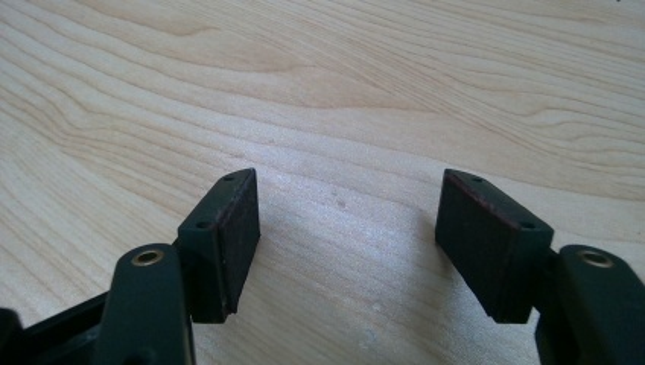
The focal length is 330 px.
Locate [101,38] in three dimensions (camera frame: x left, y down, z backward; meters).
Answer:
(0.102, -0.068, -0.153)

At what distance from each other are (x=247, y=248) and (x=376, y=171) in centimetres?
5.8

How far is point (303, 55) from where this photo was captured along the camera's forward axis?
0.147 m

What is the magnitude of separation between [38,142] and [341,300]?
0.127m

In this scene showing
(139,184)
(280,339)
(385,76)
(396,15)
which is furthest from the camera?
(396,15)

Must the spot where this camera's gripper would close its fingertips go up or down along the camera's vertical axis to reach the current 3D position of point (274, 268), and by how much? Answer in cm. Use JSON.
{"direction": "down", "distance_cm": 2.3}

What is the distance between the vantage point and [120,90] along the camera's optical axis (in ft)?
0.449

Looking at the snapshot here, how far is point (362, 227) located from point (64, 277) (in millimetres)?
94

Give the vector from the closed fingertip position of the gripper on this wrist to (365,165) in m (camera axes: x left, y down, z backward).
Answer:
(-0.008, -0.010, -0.009)

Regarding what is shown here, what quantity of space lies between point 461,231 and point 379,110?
0.066m

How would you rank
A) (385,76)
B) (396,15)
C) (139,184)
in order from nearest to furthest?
(139,184) < (385,76) < (396,15)

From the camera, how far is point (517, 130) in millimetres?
127

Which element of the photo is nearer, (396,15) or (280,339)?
(280,339)

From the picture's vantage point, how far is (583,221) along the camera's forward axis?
10.9cm

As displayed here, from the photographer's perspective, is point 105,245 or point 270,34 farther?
point 270,34

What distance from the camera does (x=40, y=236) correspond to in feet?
0.347

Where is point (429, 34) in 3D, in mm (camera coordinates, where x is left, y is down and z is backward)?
(-53, -71, -155)

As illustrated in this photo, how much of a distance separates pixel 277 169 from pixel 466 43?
0.356 feet

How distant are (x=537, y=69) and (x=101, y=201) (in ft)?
0.603

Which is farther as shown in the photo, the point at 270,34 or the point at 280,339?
the point at 270,34

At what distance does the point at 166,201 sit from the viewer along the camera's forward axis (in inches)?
4.40

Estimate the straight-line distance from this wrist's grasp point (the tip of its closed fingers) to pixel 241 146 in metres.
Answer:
0.043

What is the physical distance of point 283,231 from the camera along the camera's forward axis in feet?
0.350

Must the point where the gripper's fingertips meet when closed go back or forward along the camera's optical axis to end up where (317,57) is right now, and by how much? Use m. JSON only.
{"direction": "forward", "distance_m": 0.036}

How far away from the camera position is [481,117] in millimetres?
130

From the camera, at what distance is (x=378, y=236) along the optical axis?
10.6 cm

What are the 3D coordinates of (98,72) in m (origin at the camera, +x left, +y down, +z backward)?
(0.096, -0.048, -0.142)
